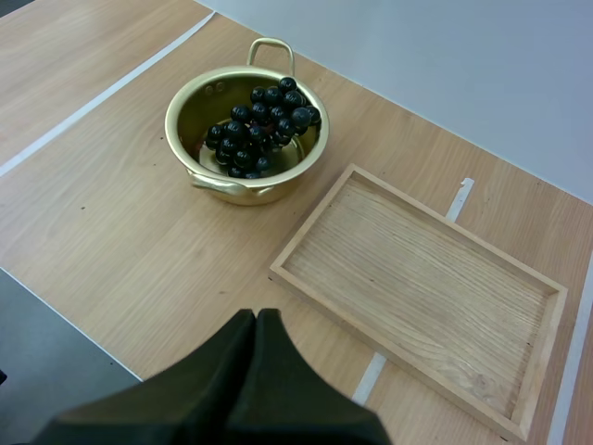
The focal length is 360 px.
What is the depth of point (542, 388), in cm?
33.8
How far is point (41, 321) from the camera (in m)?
0.963
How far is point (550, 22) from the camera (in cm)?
33.7
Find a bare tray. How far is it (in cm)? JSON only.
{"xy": [418, 277], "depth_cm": 37.1}
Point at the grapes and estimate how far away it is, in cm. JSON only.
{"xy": [258, 126], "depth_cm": 38.7}
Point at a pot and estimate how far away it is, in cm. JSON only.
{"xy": [218, 180], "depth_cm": 30.1}
